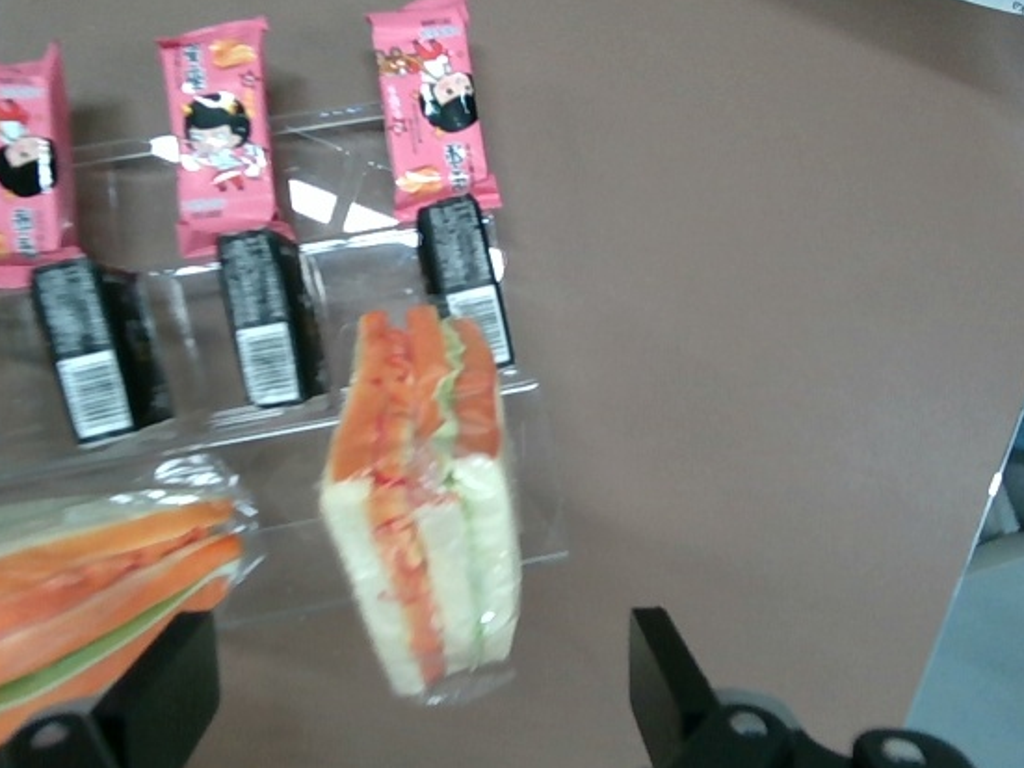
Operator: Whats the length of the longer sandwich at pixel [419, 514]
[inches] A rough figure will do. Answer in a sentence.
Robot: Based on the photo, the length of the longer sandwich at pixel [419, 514] is estimated at 5in.
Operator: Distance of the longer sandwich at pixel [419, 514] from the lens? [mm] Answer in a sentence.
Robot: Relative to the camera, the longer sandwich at pixel [419, 514] sits at a depth of 191mm.
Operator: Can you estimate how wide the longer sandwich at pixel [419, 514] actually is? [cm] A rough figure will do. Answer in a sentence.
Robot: To grasp the longer sandwich at pixel [419, 514], the gripper must open about 5cm.
